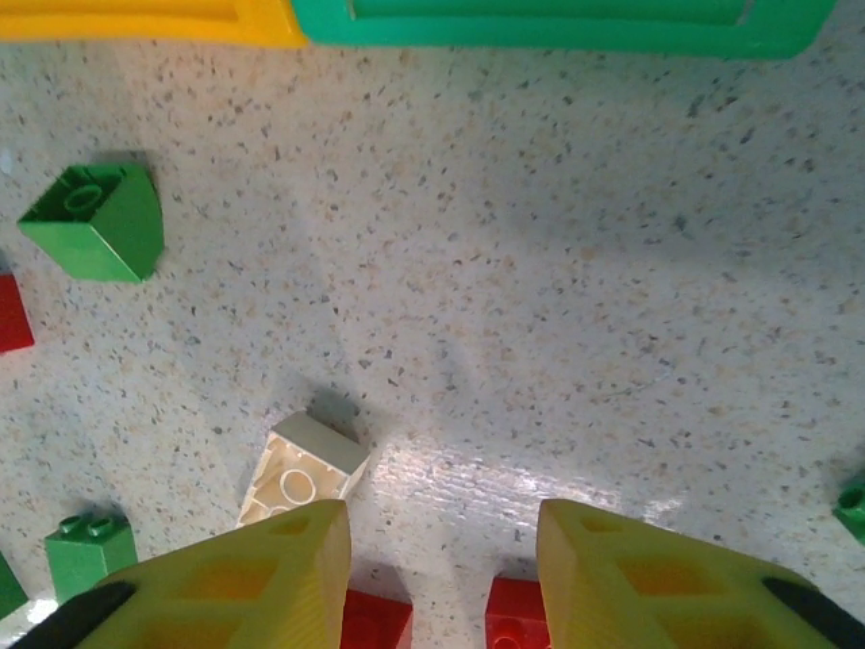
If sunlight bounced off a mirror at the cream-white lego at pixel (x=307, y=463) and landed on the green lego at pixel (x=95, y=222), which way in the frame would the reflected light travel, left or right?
left
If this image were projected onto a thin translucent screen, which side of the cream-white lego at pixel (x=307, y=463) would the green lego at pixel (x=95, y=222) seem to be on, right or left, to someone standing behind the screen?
right
